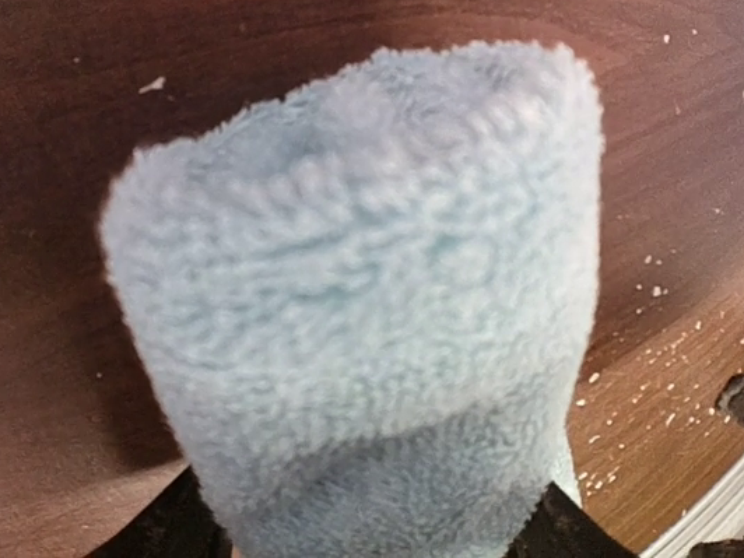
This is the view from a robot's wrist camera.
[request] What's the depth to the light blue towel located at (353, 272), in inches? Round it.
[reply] 2 inches.
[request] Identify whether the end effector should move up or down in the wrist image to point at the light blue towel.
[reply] Up.
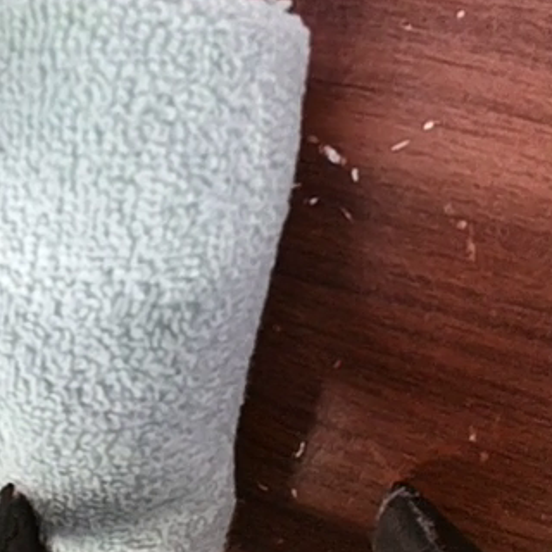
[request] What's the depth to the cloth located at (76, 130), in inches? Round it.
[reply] 3 inches.
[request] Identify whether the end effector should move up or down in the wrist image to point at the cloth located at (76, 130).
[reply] Up.
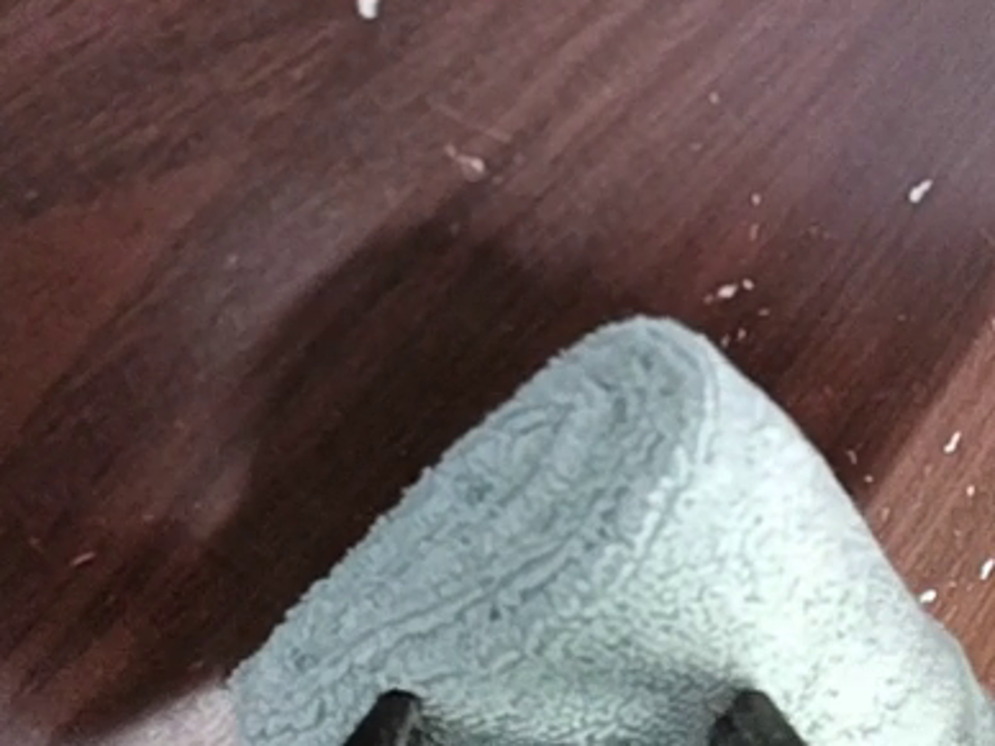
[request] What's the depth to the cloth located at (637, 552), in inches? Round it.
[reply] 3 inches.
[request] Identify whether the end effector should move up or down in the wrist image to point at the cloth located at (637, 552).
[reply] Up.
